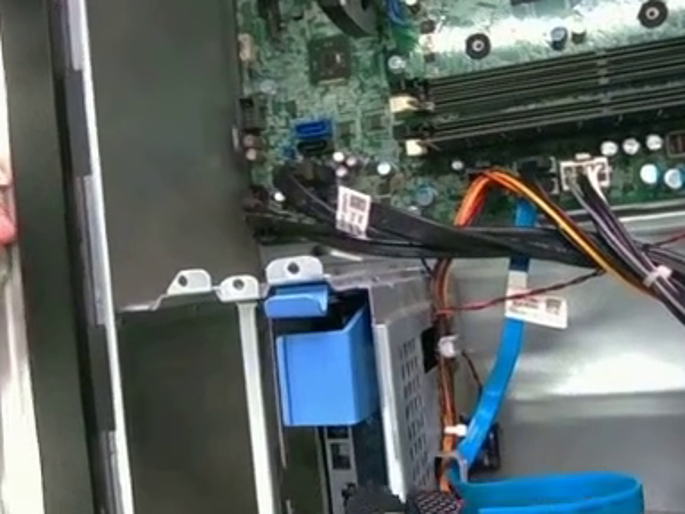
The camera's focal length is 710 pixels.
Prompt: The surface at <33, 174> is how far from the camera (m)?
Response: Around 0.210 m.

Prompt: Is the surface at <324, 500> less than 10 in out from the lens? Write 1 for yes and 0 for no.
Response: 1

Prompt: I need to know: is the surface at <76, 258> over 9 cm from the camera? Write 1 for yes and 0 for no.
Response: 1

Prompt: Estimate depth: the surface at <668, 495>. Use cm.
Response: Around 31.8 cm.

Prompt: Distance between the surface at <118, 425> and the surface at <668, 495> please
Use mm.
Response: Around 246 mm.

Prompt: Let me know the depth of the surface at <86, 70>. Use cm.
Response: Around 21.3 cm.

